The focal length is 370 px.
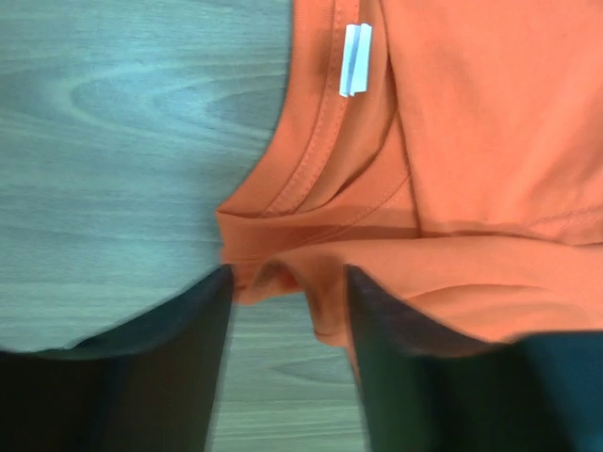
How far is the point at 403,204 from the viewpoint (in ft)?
0.611

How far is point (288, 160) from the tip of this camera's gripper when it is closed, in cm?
5.6

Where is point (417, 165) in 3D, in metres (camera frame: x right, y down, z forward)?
(0.054, -0.032, 0.176)

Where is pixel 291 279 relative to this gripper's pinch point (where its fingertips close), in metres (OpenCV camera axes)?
(0.000, 0.007, 0.032)

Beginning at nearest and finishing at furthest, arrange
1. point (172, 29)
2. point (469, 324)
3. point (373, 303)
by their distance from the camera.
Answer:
1. point (469, 324)
2. point (373, 303)
3. point (172, 29)

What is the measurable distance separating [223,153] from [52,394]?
0.124m

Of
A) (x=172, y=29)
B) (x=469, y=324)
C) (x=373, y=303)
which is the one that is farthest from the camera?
(x=172, y=29)

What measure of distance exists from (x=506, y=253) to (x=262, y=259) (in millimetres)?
130

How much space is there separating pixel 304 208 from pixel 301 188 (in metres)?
0.010

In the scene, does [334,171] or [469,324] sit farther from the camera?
[334,171]

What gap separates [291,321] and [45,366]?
0.498 ft

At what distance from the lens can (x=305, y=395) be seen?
230 mm

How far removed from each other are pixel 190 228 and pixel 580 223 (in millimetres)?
210

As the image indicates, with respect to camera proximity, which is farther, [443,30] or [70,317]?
[70,317]

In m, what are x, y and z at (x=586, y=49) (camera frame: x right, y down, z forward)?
(0.131, -0.084, 0.169)

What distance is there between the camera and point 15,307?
184 millimetres

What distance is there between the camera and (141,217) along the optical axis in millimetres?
177

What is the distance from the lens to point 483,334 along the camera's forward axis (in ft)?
0.252

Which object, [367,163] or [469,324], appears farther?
[367,163]

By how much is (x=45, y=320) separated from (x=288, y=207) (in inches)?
5.46

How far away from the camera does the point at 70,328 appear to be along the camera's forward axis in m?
0.084

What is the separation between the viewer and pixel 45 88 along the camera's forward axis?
15.3 cm

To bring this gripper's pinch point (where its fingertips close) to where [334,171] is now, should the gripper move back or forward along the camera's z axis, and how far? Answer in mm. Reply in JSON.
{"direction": "forward", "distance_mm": 26}

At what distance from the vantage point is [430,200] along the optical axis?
7.21 inches

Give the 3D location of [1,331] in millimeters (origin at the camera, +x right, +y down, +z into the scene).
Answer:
(-155, 52, 187)

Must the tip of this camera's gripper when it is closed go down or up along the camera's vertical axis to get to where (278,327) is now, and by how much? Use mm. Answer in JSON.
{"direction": "down", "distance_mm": 38}

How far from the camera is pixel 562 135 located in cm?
18.0
